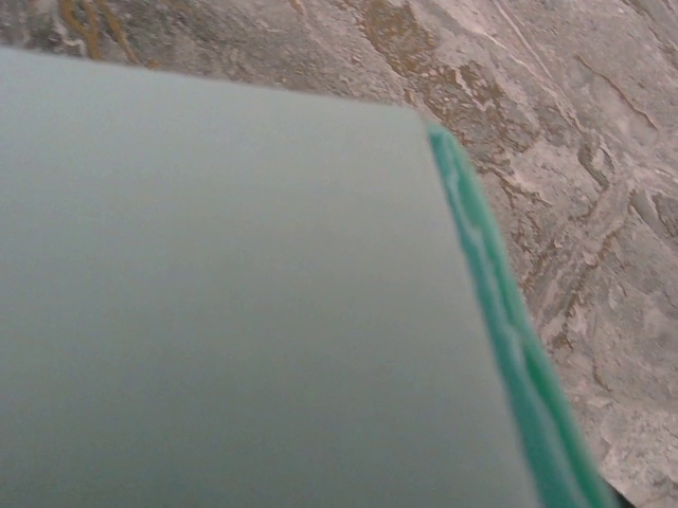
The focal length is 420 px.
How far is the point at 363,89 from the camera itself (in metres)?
0.167

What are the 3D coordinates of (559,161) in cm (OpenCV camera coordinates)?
(10.6, -4.5, 19.9)

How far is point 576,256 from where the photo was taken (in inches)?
7.81

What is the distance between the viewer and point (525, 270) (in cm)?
18.7

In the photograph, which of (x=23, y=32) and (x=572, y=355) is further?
(x=572, y=355)

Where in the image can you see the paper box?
(212,295)

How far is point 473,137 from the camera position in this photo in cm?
18.3

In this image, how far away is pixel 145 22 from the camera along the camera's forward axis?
141 millimetres

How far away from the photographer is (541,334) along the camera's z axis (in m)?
0.187

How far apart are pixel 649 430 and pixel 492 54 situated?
20.1 centimetres

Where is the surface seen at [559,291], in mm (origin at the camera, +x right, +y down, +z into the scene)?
(103, 17, 193)

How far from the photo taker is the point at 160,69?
0.462 feet

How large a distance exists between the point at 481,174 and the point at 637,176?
100 mm

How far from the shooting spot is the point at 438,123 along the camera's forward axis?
0.581 ft

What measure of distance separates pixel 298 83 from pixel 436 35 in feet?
0.229

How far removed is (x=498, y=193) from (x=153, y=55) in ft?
0.486

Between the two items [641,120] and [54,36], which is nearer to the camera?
[54,36]
